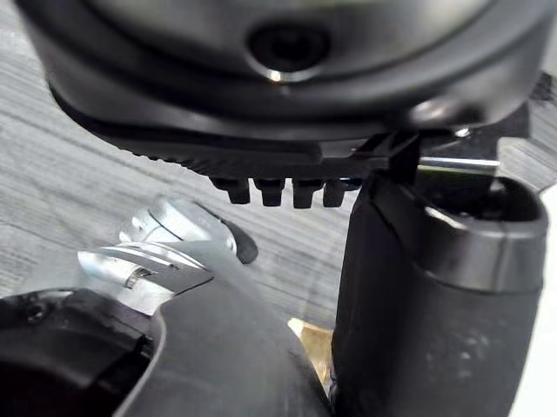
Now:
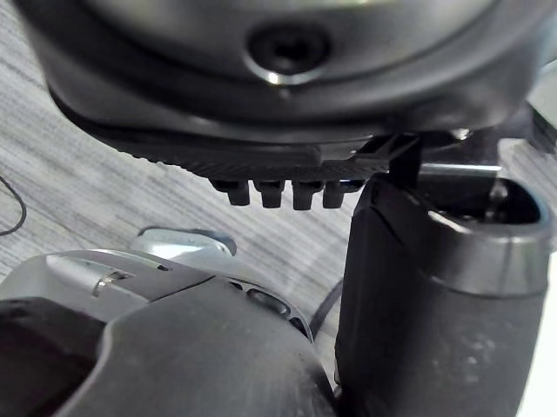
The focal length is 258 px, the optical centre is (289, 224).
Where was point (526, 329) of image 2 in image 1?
moved
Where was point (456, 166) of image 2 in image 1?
moved
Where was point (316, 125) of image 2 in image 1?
on the gripper
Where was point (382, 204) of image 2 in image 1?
on the gripper
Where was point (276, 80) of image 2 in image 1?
moved
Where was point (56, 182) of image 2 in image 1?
[87, 210]
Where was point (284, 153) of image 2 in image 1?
on the gripper
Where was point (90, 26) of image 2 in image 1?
on the gripper
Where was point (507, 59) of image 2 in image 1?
on the gripper
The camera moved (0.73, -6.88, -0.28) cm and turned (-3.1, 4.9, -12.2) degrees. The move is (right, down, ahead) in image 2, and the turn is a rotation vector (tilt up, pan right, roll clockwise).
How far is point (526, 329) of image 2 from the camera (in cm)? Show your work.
Match in image 1: it moved, so can't triangulate
Depth ~ 4.1 cm
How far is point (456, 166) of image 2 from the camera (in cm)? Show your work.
Match in image 1: it moved, so can't triangulate
Depth ~ 4.8 cm
